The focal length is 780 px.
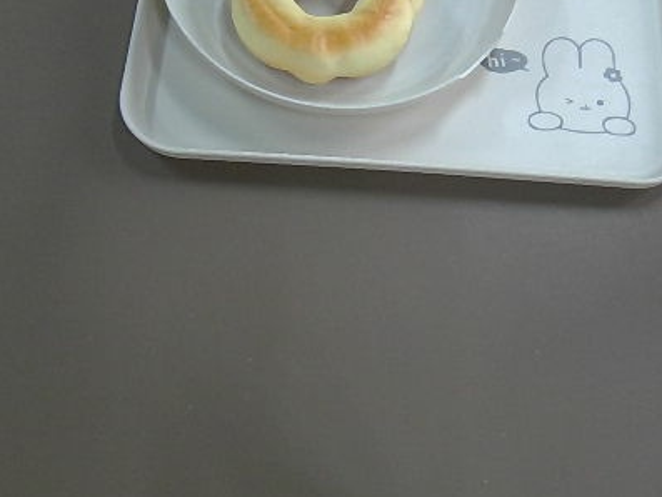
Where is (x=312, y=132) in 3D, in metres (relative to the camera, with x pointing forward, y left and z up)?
(0.418, 0.009, 0.061)

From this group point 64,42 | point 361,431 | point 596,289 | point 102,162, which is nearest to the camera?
point 361,431

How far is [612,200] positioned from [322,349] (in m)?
0.173

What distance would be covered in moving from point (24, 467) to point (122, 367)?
2.37 inches

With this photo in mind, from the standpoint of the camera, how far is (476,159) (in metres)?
0.412

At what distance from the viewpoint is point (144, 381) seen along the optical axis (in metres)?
0.370

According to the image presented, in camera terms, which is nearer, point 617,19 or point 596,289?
point 596,289

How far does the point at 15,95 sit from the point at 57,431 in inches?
7.21

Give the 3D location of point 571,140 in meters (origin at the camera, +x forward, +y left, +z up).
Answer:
(0.416, -0.130, 0.059)

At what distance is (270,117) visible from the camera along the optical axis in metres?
0.422

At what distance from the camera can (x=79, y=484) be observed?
35.2 cm

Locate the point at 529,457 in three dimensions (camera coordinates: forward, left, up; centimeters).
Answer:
(35.2, -9.3, -9.8)

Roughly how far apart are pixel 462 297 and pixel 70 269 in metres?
0.194

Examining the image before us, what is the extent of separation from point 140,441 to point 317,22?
0.741ft

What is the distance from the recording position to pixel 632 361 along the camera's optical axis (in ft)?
1.211

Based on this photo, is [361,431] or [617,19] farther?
[617,19]

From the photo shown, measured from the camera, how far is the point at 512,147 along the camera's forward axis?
0.415m

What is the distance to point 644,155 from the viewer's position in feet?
1.350

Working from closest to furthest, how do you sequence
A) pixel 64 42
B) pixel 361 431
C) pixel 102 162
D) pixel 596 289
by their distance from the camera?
pixel 361 431
pixel 596 289
pixel 102 162
pixel 64 42

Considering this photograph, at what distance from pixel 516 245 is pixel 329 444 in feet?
0.455

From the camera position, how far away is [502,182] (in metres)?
0.409

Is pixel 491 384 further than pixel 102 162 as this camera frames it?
No

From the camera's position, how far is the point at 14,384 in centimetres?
37.1
